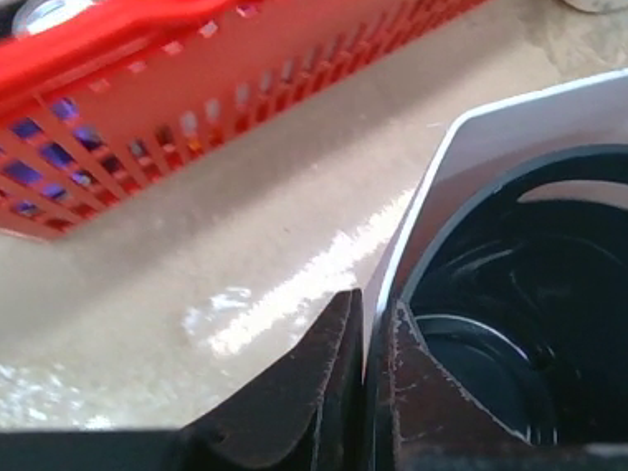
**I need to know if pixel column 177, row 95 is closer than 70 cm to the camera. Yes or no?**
Yes

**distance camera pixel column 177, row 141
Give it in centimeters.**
Approximately 36.5 cm

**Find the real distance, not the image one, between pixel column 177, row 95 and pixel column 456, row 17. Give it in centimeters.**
Approximately 28.0 cm

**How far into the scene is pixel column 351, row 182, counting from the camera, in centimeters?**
Approximately 45.1 cm

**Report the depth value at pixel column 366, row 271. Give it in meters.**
Approximately 0.437 m

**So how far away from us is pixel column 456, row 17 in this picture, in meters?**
Approximately 0.491 m

